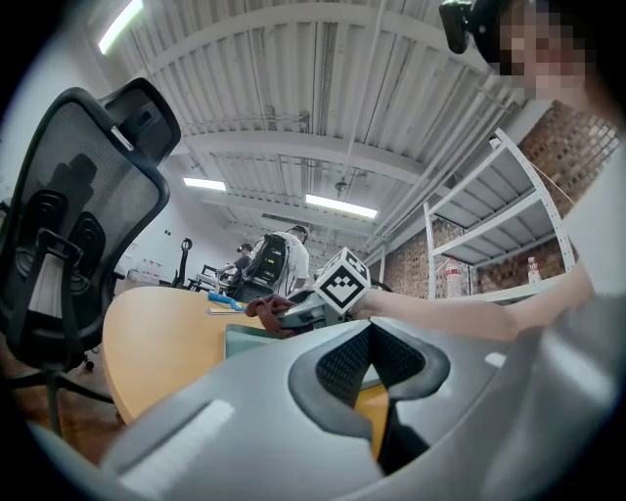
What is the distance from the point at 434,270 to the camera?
104.1cm

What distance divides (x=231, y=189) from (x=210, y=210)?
151.2cm

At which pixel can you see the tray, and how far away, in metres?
(248, 342), 0.241 metres

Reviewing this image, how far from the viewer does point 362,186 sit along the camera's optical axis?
8.183ft

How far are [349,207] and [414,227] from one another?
4.527 ft

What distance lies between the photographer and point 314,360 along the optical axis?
59 millimetres

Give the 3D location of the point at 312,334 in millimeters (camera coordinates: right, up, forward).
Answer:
(-3, -54, 86)

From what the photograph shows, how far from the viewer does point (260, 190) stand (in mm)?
3273

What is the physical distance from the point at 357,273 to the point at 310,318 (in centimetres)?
11.4

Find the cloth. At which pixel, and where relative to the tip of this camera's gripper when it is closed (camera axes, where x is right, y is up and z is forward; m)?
(264, 309), offset (-0.103, -0.059, 0.141)

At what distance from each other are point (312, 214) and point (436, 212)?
2625 mm

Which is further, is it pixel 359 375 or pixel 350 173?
pixel 350 173

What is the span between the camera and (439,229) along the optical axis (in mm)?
1737

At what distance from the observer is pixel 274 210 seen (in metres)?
3.483

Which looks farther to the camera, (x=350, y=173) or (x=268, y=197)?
(x=268, y=197)

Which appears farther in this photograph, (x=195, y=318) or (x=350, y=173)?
(x=350, y=173)

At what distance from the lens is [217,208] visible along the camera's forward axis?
13.823 feet

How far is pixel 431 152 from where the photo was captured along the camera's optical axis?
1497 mm

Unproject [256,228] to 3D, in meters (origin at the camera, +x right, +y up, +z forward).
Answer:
(-2.010, 0.678, 4.751)
